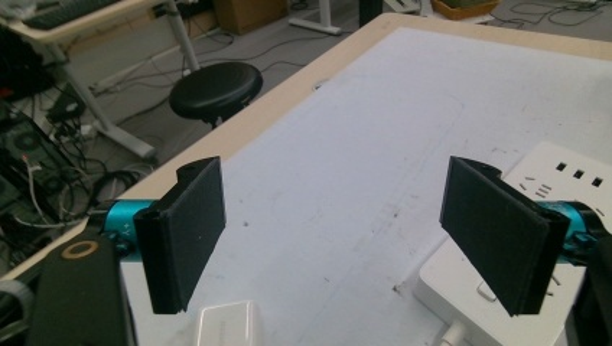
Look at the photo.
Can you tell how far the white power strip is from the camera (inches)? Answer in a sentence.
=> The white power strip sits about 8.8 inches away.
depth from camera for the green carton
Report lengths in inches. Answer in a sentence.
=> I don't see any green carton in this image.
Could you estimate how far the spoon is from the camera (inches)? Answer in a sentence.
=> The camera can't see the spoon from here.
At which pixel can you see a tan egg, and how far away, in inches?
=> The camera can't see the tan egg from here.
